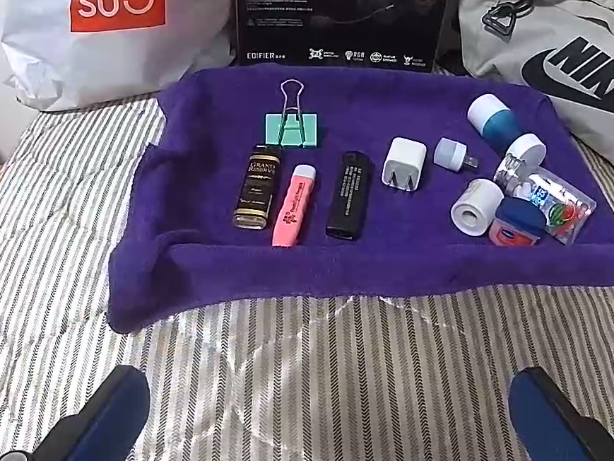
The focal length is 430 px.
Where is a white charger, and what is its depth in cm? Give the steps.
Position in the image: (404, 165)
Opposite edges: (397, 188), (411, 139)
Size in the image = √((411 - 397)² + (188 - 139)²) = 51 px
Real size ≈ 3.9 cm
Depth = focal length × real size / size in the image = 430 × 3.9 / 51 = 32.9 cm
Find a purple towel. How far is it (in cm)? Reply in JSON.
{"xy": [408, 250], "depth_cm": 24.6}
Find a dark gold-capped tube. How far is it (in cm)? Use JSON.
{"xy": [259, 195], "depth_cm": 29.5}
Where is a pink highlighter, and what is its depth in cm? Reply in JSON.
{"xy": [292, 215], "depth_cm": 28.3}
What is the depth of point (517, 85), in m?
0.38
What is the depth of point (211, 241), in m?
0.28
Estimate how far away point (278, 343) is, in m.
0.24
